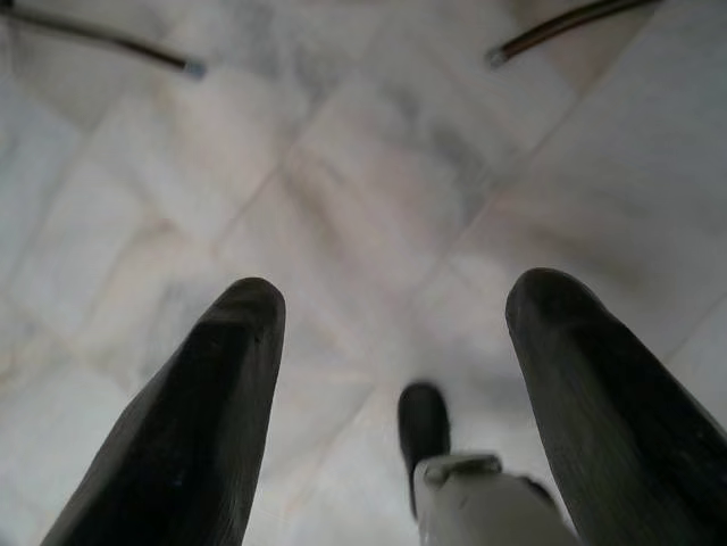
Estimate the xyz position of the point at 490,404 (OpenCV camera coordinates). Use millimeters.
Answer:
(168, 177, 632)

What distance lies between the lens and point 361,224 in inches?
25.97

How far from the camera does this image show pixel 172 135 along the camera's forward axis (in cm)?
70.2

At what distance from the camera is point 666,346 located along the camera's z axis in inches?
24.57

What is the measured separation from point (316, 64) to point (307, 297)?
345 mm

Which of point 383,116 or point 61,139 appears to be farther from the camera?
point 61,139

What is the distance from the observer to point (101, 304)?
0.697 m

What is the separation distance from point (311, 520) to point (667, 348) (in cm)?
54.9

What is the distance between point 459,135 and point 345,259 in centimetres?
23.9

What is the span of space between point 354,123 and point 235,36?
233 millimetres

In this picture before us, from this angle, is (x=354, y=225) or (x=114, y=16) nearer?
(x=354, y=225)

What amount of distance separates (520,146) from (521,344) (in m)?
0.608

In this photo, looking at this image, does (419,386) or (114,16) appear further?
(114,16)

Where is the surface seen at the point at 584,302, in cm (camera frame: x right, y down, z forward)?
(3.9, 0.5, 8.2)

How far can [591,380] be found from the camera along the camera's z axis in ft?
0.218

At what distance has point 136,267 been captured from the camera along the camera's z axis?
27.30 inches

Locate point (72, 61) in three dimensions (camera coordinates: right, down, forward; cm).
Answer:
(-51.2, -37.0, 78.8)

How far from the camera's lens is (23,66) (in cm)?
80.7

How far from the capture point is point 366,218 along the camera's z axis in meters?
0.660

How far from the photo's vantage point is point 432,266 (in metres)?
0.647

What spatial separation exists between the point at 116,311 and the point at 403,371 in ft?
1.450
